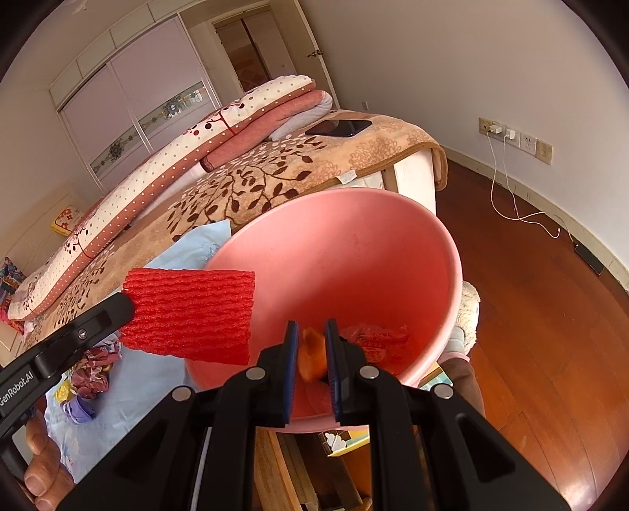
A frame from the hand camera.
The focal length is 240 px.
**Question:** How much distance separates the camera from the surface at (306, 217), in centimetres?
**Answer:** 26.1 centimetres

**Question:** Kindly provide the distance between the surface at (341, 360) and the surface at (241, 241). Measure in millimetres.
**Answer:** 194 millimetres

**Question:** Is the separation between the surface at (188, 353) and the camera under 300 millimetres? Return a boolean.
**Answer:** true

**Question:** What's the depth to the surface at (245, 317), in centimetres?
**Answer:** 14.2 centimetres

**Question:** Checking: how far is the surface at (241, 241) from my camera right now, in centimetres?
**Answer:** 24.9 centimetres

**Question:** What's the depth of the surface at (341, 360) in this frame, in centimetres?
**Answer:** 8.7 centimetres

